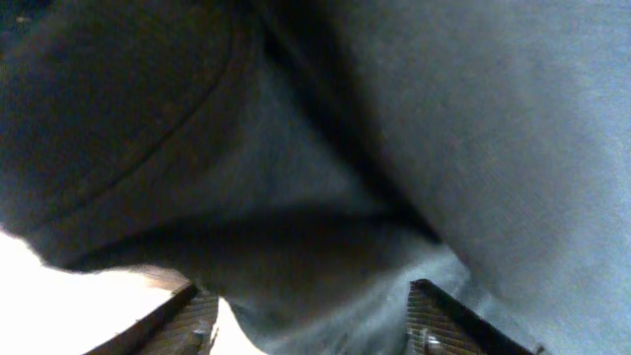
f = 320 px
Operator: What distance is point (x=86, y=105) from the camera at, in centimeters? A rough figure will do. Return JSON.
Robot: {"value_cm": 7}
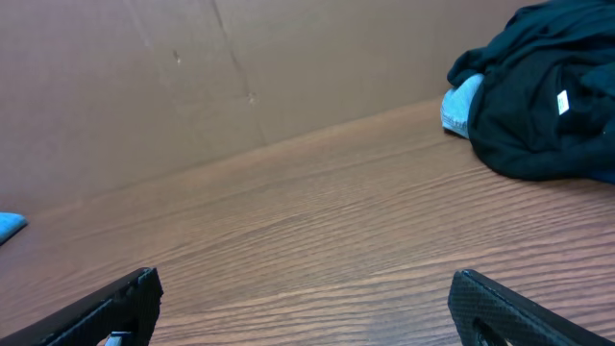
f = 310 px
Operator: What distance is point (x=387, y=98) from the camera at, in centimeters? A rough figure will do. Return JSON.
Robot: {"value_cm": 61}
